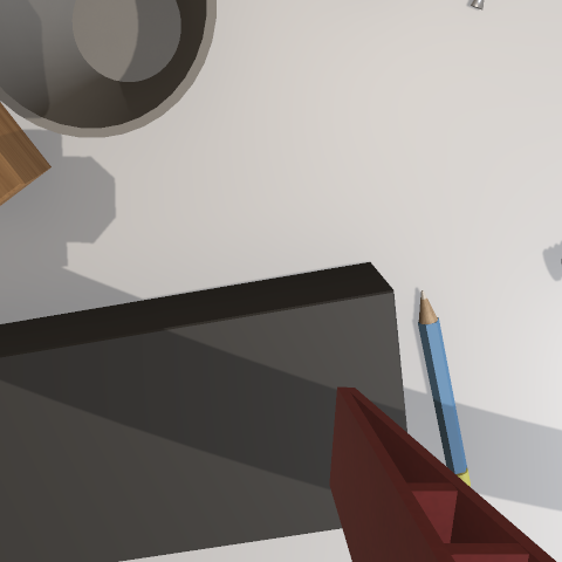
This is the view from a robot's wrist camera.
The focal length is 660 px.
(1) Along the gripper's forward direction, how far do the fingertips have left to the cup at (87, 57)? Reply in plain English.
Solution: 22.5 cm from the fingertips.
(2) Along the gripper's forward direction, how far do the fingertips have left to the box at (148, 418)? Reply in plain English.
Solution: 18.5 cm forward.
(3) Sideways distance, fingertips to the pencil at (441, 389)? Reply in plain English.
Solution: From here, 15.0 cm right.
(4) Horizontal and vertical move so the jaws point at the surface at (290, 530)? Reply in plain English.
Solution: 6.8 cm right and 16.2 cm down in the gripper's frame.
(5) What is the vertical displacement of the cup at (87, 57) from the gripper axis in the gripper's frame? Reply in plain English.
Solution: Around 6.3 cm up, I think.
(6) Tell me how far into the scene the pencil at (441, 389) sits, measured from the camera. Reply in plain English.
Solution: Approximately 34.5 cm.
